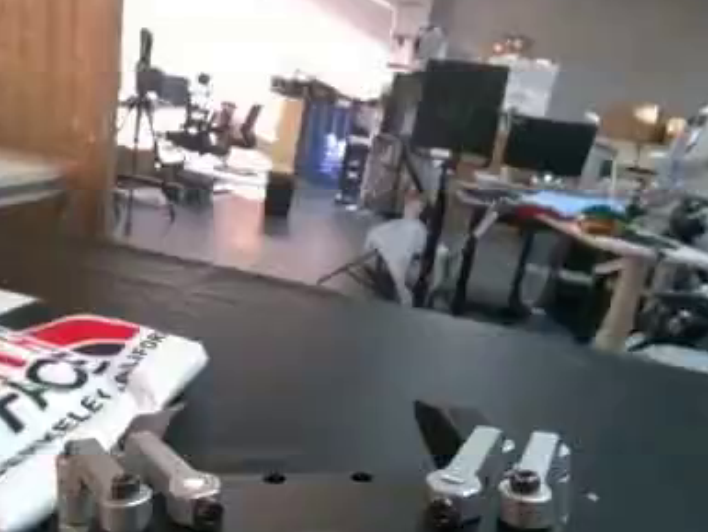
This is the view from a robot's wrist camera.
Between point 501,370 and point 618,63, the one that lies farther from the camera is point 618,63.
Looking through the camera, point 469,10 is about 6.6 m away.
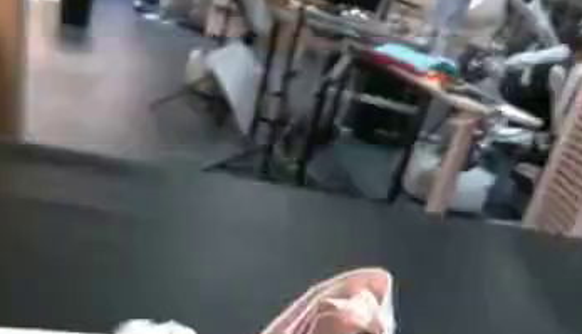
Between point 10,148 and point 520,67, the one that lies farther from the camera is point 520,67.
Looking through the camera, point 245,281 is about 0.5 m away.
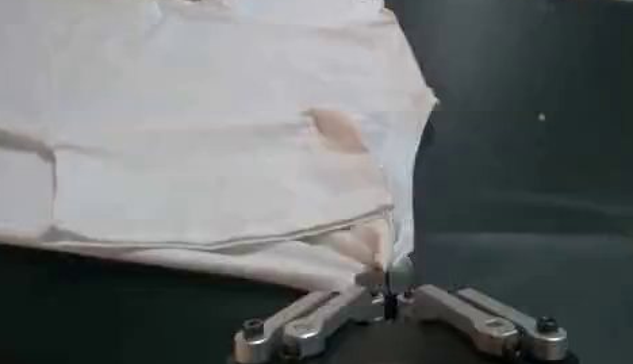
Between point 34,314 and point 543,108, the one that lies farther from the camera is point 543,108.
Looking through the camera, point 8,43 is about 0.4 m away.
